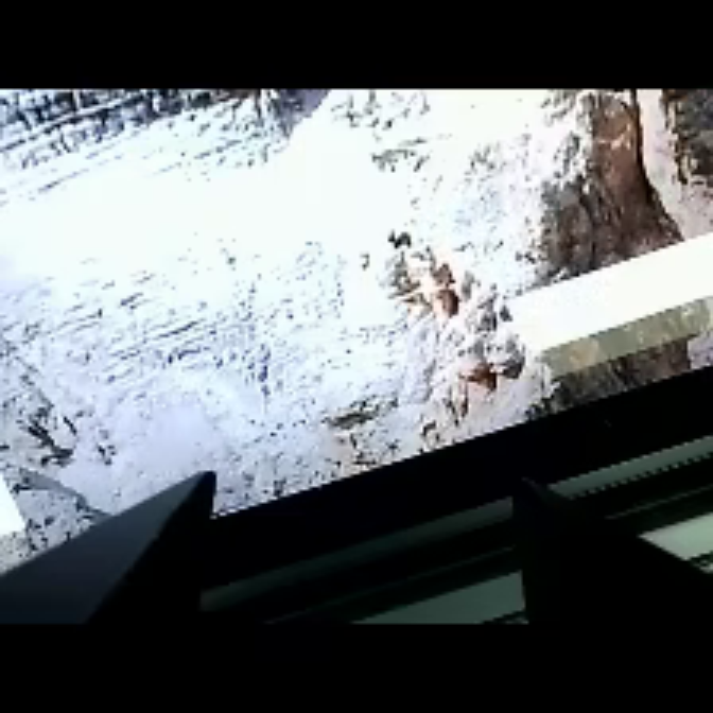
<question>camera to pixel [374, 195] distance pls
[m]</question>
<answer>It's about 0.326 m away.</answer>
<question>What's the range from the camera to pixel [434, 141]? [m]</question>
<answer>Close to 0.322 m.</answer>
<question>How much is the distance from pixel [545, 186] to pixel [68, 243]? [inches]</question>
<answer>It comes to 8.1 in.</answer>
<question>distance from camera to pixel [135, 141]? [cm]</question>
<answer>31.1 cm.</answer>
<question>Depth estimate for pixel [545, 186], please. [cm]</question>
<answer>Its depth is about 33.2 cm.</answer>
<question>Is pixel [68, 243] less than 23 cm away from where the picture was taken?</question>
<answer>no</answer>
